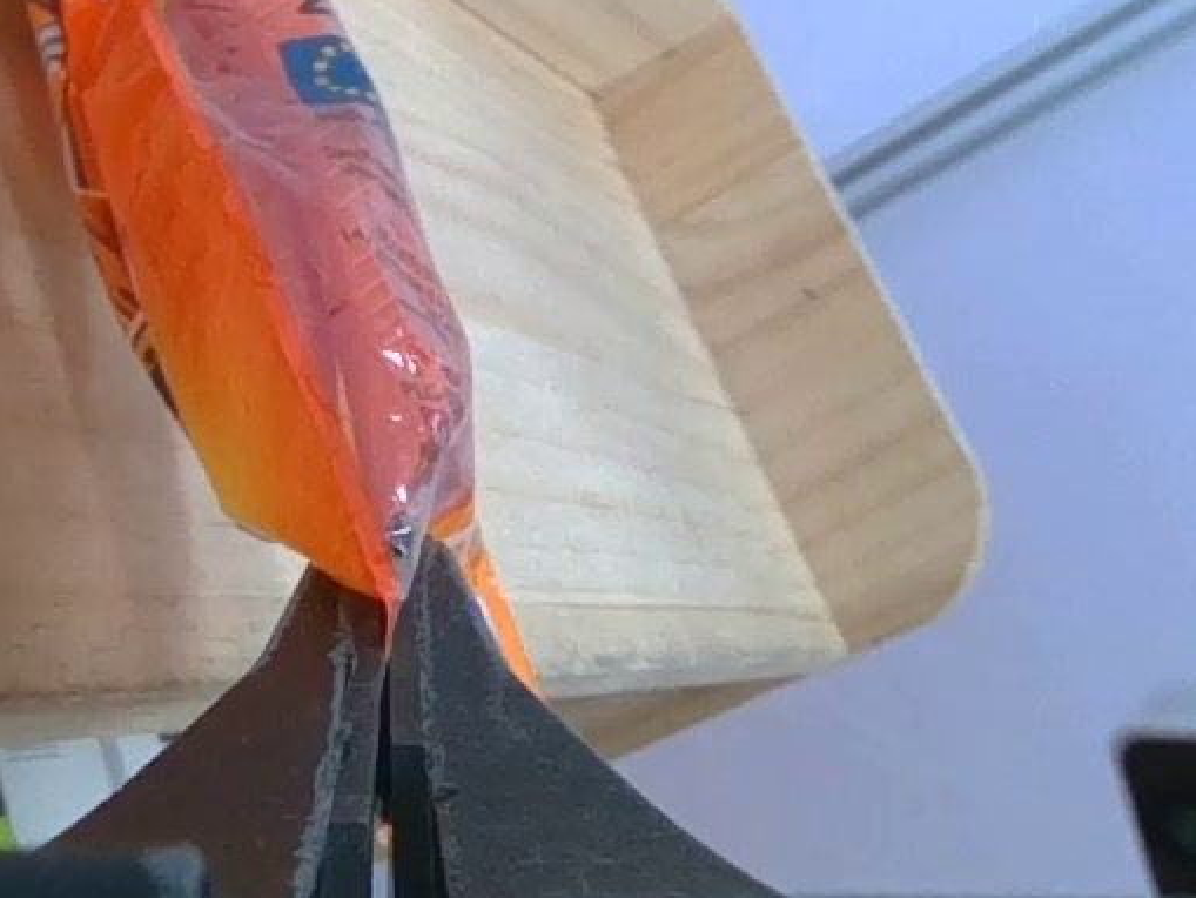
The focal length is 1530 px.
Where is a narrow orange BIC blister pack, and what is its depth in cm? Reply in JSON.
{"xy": [264, 257], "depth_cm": 13.9}
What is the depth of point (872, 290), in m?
0.440
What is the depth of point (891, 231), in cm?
80.0
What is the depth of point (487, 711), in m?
0.099
